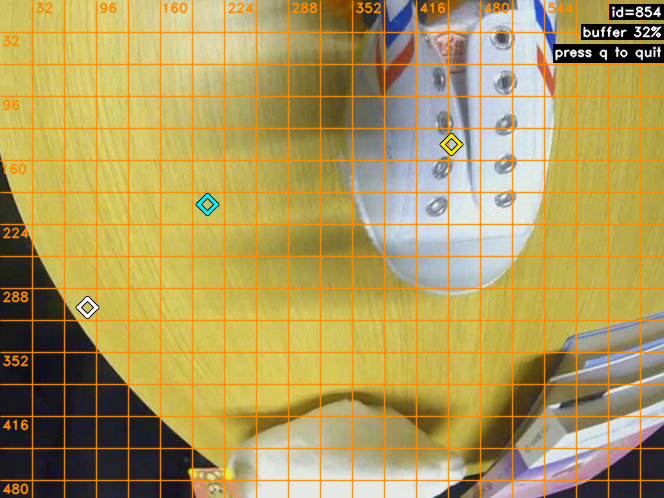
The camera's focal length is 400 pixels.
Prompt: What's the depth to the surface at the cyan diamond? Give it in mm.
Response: 207 mm

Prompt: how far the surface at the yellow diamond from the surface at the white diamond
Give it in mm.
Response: 281 mm

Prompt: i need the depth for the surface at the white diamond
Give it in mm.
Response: 260 mm

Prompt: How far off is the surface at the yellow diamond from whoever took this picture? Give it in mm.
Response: 136 mm

